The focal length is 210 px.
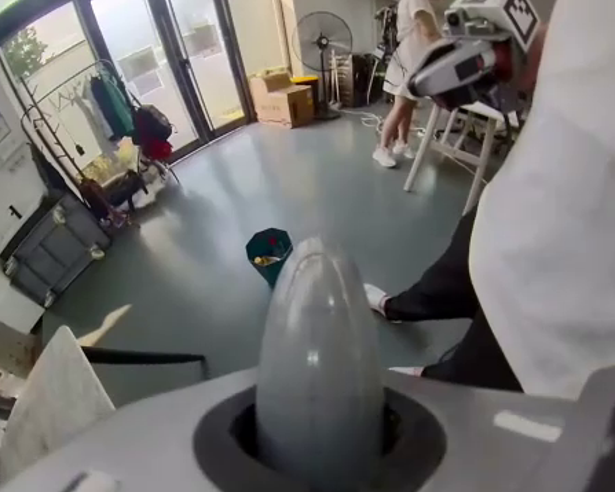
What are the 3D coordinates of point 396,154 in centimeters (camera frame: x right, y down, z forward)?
(87.2, -90.8, 188.0)

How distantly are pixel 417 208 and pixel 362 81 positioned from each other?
2684mm

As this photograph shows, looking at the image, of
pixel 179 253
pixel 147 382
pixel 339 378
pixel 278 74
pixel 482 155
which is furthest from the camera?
pixel 278 74

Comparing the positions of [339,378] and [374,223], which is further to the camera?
[374,223]

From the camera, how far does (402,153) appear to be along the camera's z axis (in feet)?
6.06

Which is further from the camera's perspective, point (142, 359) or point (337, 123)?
point (337, 123)

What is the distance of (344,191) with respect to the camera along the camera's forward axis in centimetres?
158.3

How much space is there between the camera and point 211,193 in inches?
71.34

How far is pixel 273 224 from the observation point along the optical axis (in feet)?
4.72

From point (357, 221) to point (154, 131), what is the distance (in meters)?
2.18

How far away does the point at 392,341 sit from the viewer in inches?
34.57

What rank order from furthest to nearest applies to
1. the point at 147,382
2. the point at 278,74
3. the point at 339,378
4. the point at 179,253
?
1. the point at 278,74
2. the point at 179,253
3. the point at 147,382
4. the point at 339,378

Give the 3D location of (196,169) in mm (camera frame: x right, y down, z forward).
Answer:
(-1287, -902, 2192)

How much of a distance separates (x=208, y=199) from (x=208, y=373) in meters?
1.43

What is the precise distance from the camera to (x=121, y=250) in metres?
1.51

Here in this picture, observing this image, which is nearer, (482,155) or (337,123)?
(482,155)

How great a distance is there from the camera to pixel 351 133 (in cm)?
228.3

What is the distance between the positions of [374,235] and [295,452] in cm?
131.4

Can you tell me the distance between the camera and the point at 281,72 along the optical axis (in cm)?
242.5

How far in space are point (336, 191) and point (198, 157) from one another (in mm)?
1947

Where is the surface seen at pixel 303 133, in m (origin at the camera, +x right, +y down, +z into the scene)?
(-0.050, -1.380, 2.402)

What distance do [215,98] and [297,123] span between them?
116.7 cm

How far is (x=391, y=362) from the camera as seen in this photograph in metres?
0.82
